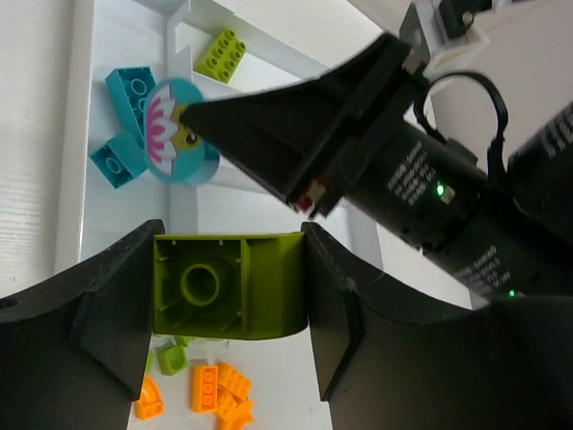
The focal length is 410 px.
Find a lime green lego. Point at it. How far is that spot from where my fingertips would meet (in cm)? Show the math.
Where the fingertips would meet: at (238, 230), depth ≈ 14.9 cm
Lime green lego: at (218, 61), depth ≈ 38.1 cm
Ahead = object depth - fingertip depth = 38.1 - 14.9 = 23.2 cm
Right of the fingertips ≈ -2.8 cm
Down from the fingertips ≈ -13.3 cm
Distance = √(ahead² + right² + down²) = √(23.2² + (-2.8)² + (-13.3)²) = 26.9 cm
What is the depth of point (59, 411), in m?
0.072
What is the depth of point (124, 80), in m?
0.310
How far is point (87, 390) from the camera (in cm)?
7.9
